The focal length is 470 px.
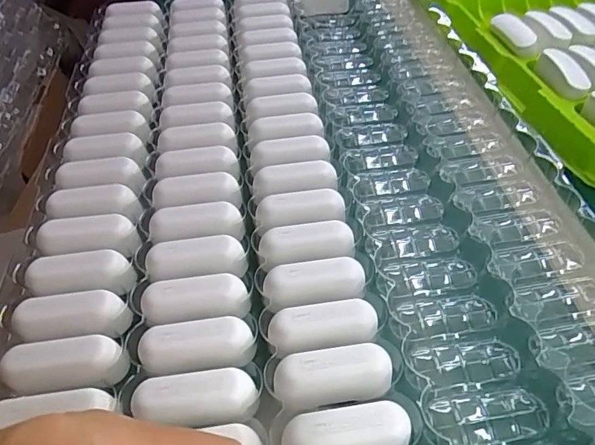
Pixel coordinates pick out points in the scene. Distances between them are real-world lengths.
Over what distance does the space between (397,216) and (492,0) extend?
37.2 centimetres

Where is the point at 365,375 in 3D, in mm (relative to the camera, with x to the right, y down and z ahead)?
(35, 80, 244)

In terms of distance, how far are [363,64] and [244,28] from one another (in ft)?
0.457

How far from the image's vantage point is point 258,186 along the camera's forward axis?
0.345m

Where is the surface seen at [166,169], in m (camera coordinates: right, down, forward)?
(-0.101, -0.041, 0.359)

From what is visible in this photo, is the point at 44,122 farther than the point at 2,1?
Yes

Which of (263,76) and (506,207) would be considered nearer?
(506,207)

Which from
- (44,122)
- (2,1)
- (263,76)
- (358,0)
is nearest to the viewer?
(263,76)

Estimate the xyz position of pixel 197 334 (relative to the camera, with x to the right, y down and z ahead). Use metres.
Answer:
(-0.056, 0.063, 0.262)

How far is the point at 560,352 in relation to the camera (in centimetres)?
27.2

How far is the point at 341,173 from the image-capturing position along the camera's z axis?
354 millimetres

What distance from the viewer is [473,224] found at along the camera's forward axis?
1.103 ft

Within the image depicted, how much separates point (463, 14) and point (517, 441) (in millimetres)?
446

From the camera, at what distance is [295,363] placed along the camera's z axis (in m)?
0.248

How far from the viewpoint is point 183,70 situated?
450 millimetres

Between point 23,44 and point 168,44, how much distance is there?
72.8 cm

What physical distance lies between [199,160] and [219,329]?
0.494 ft

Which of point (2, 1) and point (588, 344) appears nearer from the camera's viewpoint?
point (588, 344)

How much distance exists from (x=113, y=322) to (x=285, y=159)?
168 mm

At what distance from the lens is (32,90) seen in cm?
98.5

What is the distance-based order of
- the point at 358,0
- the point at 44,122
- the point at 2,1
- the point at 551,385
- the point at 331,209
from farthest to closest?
the point at 44,122, the point at 2,1, the point at 358,0, the point at 331,209, the point at 551,385

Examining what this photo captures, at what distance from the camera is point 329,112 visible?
1.407 ft

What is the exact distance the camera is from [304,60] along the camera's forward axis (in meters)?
0.463
